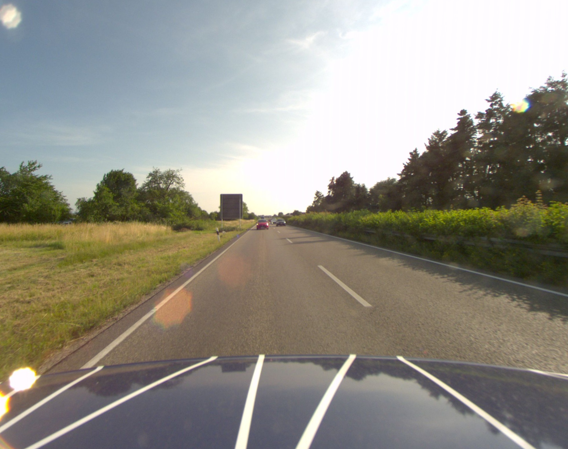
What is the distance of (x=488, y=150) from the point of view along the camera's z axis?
122ft

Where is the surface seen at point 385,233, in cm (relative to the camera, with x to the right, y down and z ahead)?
(504, 48, 1420)

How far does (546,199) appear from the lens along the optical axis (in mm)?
27421

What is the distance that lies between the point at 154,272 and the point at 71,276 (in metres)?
3.16

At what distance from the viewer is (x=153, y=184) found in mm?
46704

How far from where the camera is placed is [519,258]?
7309 millimetres

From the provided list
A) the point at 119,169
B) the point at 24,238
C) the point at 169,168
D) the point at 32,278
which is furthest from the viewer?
the point at 169,168

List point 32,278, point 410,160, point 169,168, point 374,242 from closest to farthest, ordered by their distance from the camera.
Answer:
point 32,278 → point 374,242 → point 169,168 → point 410,160

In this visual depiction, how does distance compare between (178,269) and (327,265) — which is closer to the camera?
(178,269)

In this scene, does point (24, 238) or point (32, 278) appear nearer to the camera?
point (32, 278)

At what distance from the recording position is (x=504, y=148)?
29.9m

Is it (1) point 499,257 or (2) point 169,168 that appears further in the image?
(2) point 169,168

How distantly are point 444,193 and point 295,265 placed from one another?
120 ft

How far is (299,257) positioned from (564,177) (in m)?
29.2

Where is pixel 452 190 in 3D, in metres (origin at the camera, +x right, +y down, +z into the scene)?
(22.84, -4.68, 39.05)

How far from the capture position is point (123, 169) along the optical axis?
120ft

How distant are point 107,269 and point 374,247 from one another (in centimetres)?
1203

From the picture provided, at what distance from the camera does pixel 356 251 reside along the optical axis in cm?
1255

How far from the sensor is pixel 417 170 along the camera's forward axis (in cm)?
4569

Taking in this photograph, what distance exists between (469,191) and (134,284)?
39.9 meters

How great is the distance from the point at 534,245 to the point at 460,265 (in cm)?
208

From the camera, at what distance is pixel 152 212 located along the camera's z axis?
41560 millimetres

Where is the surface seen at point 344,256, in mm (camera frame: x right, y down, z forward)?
(2406, 1310, 11366)
